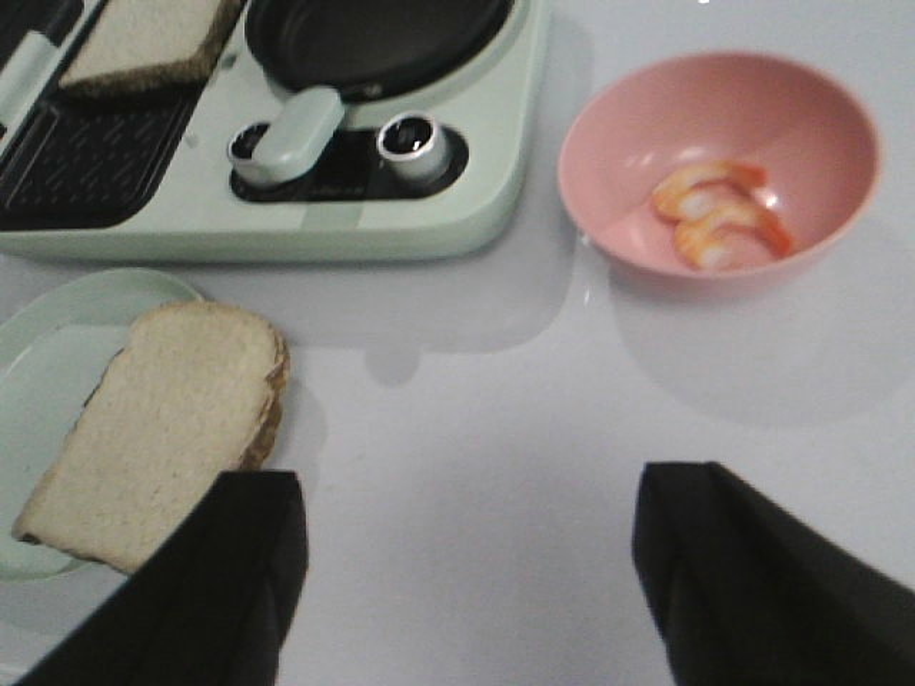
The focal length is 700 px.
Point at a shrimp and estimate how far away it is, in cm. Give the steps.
Pixel: (678, 199)
Endpoints: (654, 208), (751, 165)
Span in the image = √((751 − 654)² + (208 − 165)²) = 106 px
Actual span ≈ 4.9 cm
Depth = focal length × actual span ÷ span in the image = 700 × 4.9 ÷ 106 = 32.4 cm
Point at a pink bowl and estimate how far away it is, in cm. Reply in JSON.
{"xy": [764, 110], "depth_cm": 33.5}
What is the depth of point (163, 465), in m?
0.331
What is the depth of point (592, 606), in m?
0.284
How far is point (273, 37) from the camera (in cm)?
42.0
